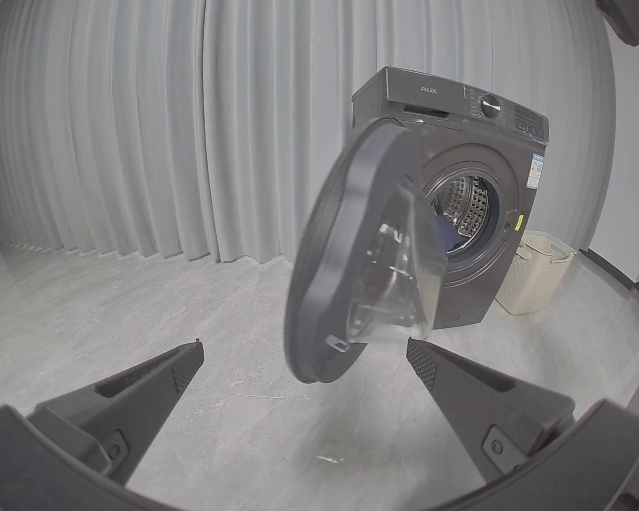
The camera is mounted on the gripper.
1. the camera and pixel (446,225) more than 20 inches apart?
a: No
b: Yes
b
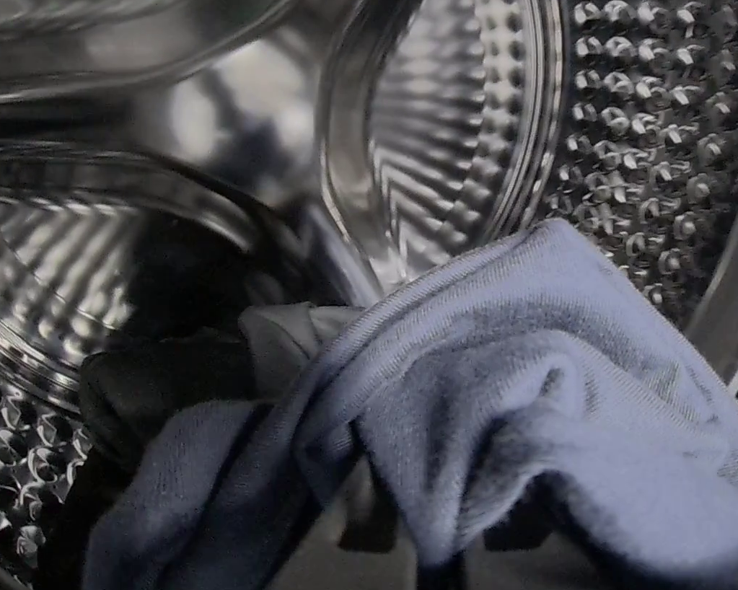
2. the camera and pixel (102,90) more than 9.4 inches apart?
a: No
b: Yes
a
